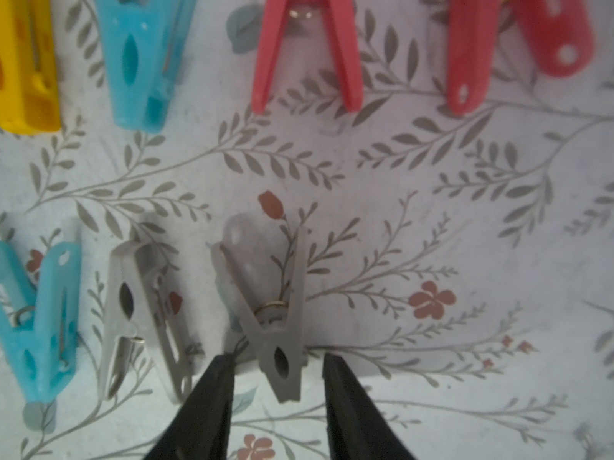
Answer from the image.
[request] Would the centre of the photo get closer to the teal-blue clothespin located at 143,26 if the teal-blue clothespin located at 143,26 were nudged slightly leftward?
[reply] no
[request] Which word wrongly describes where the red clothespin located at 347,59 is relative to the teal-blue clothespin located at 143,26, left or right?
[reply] left
